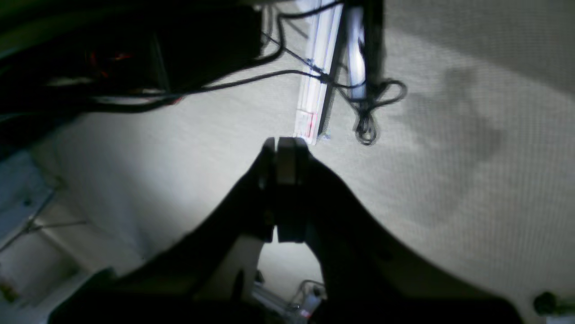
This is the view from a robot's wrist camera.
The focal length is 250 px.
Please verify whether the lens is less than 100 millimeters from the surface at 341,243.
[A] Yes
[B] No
A
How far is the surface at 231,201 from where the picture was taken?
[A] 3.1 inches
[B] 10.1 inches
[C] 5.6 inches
A
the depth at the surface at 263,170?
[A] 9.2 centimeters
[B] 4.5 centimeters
A
